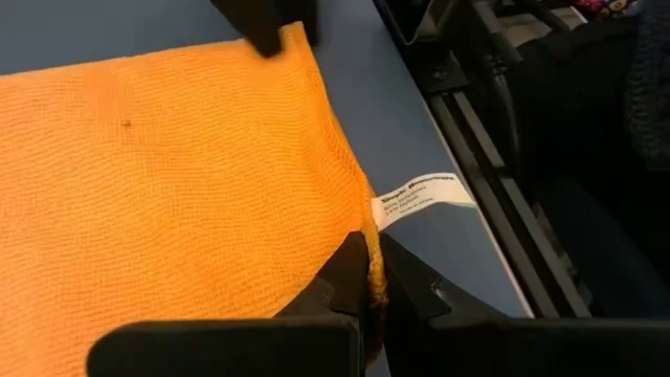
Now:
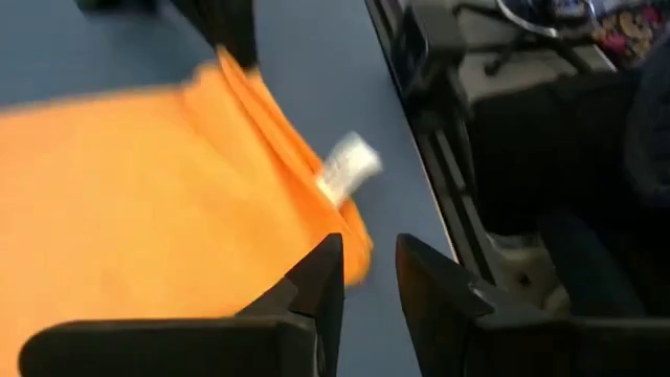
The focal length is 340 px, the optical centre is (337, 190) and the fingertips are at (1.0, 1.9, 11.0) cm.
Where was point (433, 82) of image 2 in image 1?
[449, 20]
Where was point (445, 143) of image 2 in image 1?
[469, 110]
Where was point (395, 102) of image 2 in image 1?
[396, 58]
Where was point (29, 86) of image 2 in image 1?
out of view
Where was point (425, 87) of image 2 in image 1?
[438, 28]
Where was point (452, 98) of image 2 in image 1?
[484, 39]
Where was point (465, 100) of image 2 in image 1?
[503, 38]
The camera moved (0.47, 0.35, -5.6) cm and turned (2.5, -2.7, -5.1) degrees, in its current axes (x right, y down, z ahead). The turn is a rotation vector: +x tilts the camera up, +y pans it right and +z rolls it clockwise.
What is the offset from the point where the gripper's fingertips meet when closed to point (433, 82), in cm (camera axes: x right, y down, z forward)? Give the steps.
Match in image 1: (449, 20)
Lens distortion: small
With the camera's turn undone = (449, 20) rotated by (-2.5, 2.7, 5.1) degrees = (479, 47)
Disparity in x = 479 - 433 = 46 px
Pixels from centre = 479 - 337 = 142 px
Depth = (focal length * move right - pixels from centre * move ahead) / disparity = (340 * 0.47 - 142 * (-5.6)) / 46 = (159.8 - (-795.2)) / 46 = 955 / 46 = 20.8 cm
Right of the camera = (x - centre x) * depth / focal length = (433 - 337) * 20.8 / 340 = 5.9 cm
Down from the camera = (y - centre y) * depth / focal length = (82 - 190) * 20.8 / 340 = -6.6 cm
From the fingertips = (right, down, depth) - fingertips = (5.9, -6.6, 20.8) - (1.0, 1.9, 11.0) = (4.9, -8.5, 9.8) cm
Would the fingertips close on that exact spot? no
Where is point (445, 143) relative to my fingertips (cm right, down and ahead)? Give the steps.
Match in image 1: (469, 110)
Lens distortion: small
With the camera's turn undone = (469, 110) rotated by (-2.5, 2.7, 5.1) degrees = (493, 137)
Disparity in x = 493 - 445 = 48 px
Pixels from centre = 493 - 337 = 156 px
Depth = (focal length * move right - pixels from centre * move ahead) / disparity = (340 * 0.47 - 156 * (-5.6)) / 48 = (159.8 - (-873.6)) / 48 = 1033.4 / 48 = 21.5 cm
Right of the camera = (x - centre x) * depth / focal length = (445 - 337) * 21.5 / 340 = 6.8 cm
Down from the camera = (y - centre y) * depth / focal length = (143 - 190) * 21.5 / 340 = -3.0 cm
From the fingertips = (right, down, depth) - fingertips = (6.8, -3.0, 21.5) - (1.0, 1.9, 11.0) = (5.8, -4.9, 10.5) cm
Would the fingertips close on that exact spot? no
